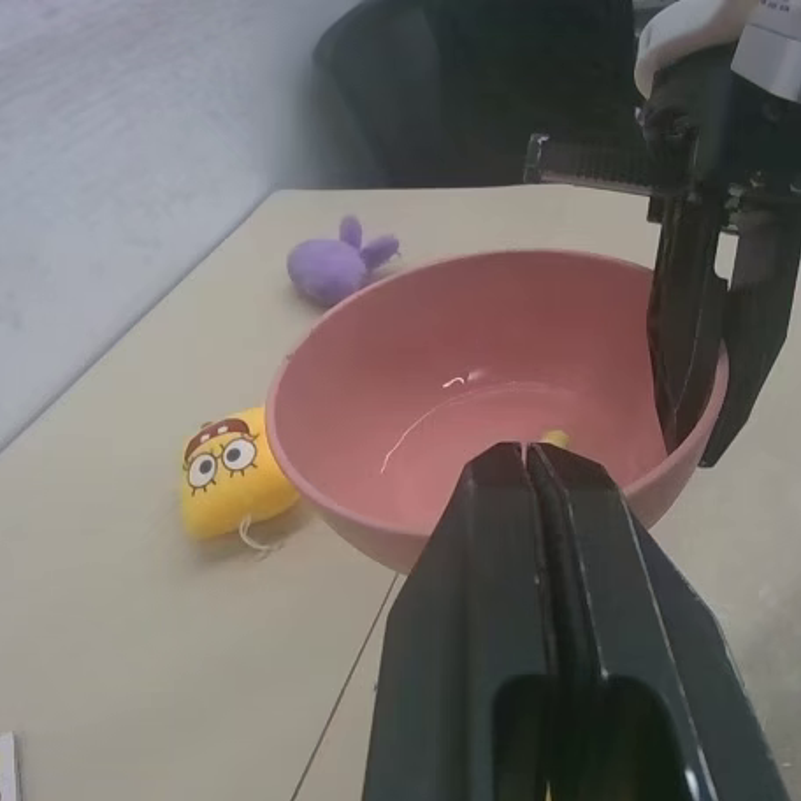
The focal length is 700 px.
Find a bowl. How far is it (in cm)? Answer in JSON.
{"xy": [461, 355], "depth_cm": 24.1}
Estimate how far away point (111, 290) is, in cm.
63.2
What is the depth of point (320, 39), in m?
0.823
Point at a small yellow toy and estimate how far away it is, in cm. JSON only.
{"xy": [234, 483], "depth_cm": 37.4}
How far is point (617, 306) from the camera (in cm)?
21.6
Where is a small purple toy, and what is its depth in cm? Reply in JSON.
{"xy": [327, 271], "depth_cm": 57.2}
